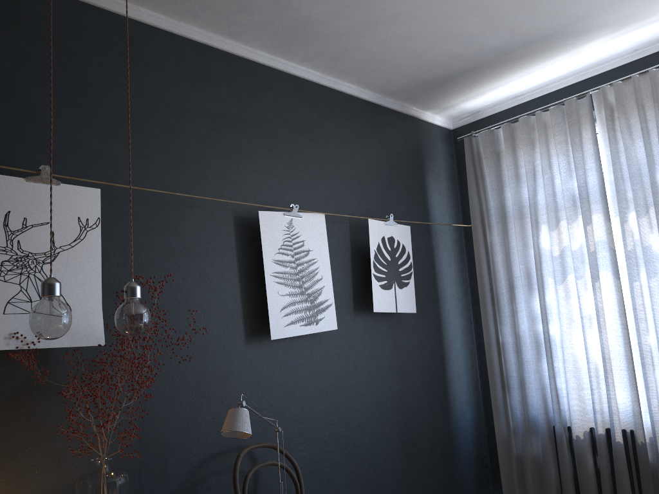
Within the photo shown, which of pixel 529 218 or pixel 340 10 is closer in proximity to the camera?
pixel 340 10

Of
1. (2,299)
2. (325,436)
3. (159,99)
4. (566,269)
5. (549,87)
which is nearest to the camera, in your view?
(2,299)

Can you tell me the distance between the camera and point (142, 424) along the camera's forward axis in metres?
2.42

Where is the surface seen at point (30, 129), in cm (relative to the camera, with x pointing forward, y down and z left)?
(231, -51, 121)

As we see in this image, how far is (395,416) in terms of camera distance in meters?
3.51

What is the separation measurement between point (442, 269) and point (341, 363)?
4.03ft

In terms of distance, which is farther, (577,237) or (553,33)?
(577,237)

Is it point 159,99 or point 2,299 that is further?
point 159,99

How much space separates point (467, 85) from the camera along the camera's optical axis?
3.83m

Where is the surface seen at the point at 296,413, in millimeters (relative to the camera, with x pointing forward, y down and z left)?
(2993, 825, 174)

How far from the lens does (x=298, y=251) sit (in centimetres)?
306

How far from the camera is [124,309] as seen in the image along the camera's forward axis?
1777mm

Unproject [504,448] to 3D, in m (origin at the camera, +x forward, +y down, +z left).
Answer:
(3.82, 1.29, -1.17)

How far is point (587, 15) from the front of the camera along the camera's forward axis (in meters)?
3.07

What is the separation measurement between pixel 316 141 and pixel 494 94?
143 cm

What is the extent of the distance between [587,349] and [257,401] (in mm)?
2028

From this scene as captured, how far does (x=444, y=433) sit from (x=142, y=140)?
2645 millimetres

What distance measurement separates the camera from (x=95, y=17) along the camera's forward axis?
2577mm

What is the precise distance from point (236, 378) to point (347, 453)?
86cm

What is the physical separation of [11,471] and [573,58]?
3650 millimetres

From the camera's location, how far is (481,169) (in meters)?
4.10

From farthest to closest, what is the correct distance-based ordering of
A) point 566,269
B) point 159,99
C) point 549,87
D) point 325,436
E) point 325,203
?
point 549,87, point 566,269, point 325,203, point 325,436, point 159,99

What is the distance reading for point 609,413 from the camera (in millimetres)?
3328
